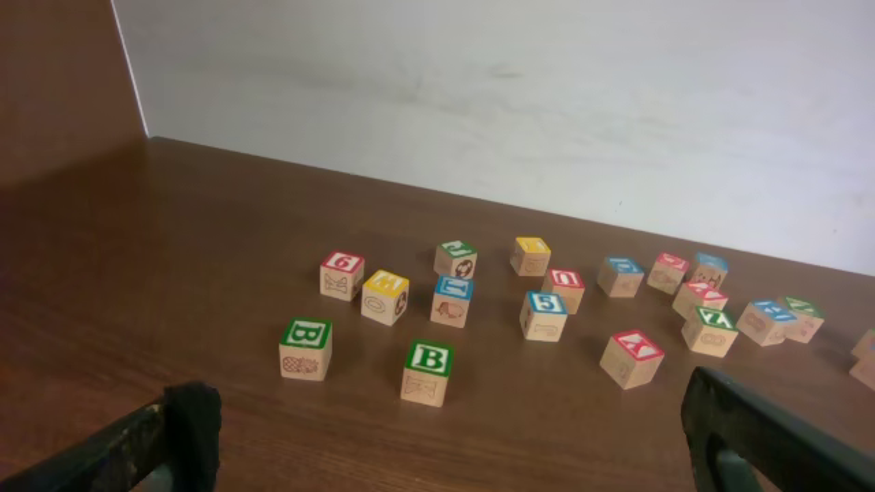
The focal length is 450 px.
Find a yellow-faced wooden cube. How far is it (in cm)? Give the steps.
Location: (387, 287)
Opposite edges: (376, 320), (393, 274)
Apparent size = √((393 - 376)² + (320 - 274)²) = 49 px
Physical size ≈ 4.1 cm
Depth = focal length · physical size / apparent size = 450 · 4.1 / 49 = 37.7 cm
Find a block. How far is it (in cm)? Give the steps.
Location: (633, 356)
Opposite edges: (610, 338), (652, 379)
Apparent size = √((652 - 610)² + (379 - 338)²) = 59 px
Physical size ≈ 4.4 cm
Depth = focal length · physical size / apparent size = 450 · 4.4 / 59 = 33.6 cm
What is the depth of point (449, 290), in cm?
37.0
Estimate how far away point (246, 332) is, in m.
0.340
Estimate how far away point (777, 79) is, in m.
0.494
